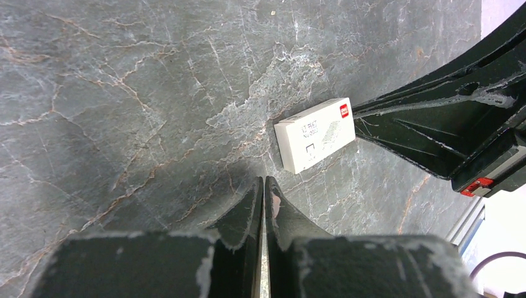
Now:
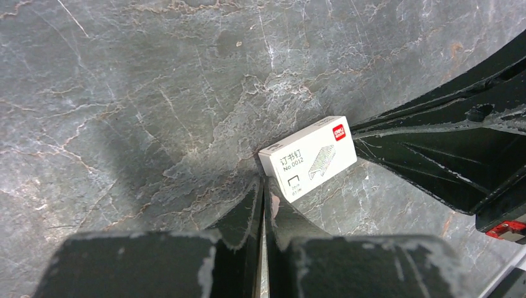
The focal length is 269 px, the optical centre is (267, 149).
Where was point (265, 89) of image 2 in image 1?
[290, 58]
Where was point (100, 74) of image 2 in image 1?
[160, 15]
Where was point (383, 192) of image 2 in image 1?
[368, 166]
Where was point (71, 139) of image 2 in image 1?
[130, 73]
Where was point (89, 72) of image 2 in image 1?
[150, 11]
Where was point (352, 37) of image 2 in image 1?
[353, 27]
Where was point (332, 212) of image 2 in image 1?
[333, 179]
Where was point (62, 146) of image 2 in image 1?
[121, 79]
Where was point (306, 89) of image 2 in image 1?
[319, 64]
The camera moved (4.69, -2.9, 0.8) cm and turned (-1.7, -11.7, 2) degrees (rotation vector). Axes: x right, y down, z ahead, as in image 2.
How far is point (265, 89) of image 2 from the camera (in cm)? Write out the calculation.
Match in image 1: (290, 58)
Lens distortion: small
Corrected for the turn = (290, 58) rotated by (1.7, 11.7, -2) degrees = (344, 43)
Parallax in x = 344 - 265 = 79 px
Pixels from centre = 344 - 267 = 77 px
Depth = (focal length * move right - pixels from centre * move ahead) / parallax = (269 * 4.69 - 77 * 0.8) / 79 = (1261.61 - 61.6) / 79 = 1200.01 / 79 = 15.2 cm
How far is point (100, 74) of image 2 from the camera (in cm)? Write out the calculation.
Match in image 1: (160, 15)
Lens distortion: small
Corrected for the turn = (160, 15) rotated by (1.7, 11.7, -2) degrees = (214, 16)
Parallax in x = 214 - 100 = 114 px
Pixels from centre = 214 - 267 = -53 px
Depth = (focal length * move right - pixels from centre * move ahead) / parallax = (269 * 4.69 - (-53) * 0.8) / 114 = (1261.61 - (-42.4)) / 114 = 1304.01 / 114 = 11.4 cm
